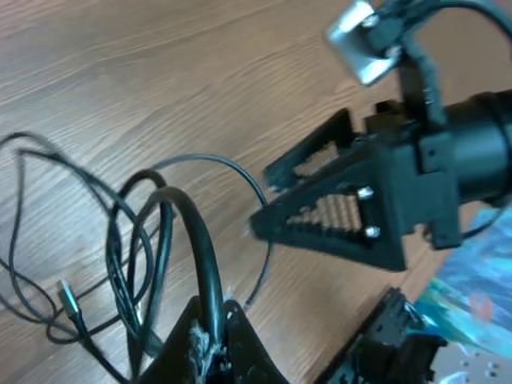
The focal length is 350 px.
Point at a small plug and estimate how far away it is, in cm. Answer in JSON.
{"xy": [65, 294], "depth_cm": 42.5}
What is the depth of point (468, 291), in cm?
102.0
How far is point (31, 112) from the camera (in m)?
0.454
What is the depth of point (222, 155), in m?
0.558
